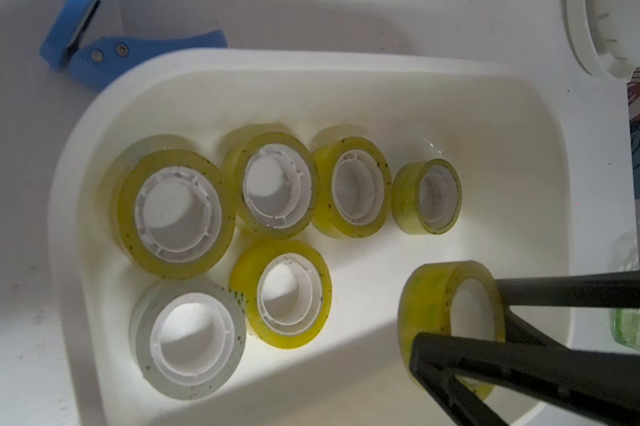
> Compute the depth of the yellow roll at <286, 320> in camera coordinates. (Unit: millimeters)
180 mm
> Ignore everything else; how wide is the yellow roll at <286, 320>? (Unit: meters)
0.044 m
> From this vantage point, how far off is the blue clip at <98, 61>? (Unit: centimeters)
13.4 cm
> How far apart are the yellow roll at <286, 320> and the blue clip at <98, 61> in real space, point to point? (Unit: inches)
4.9 in
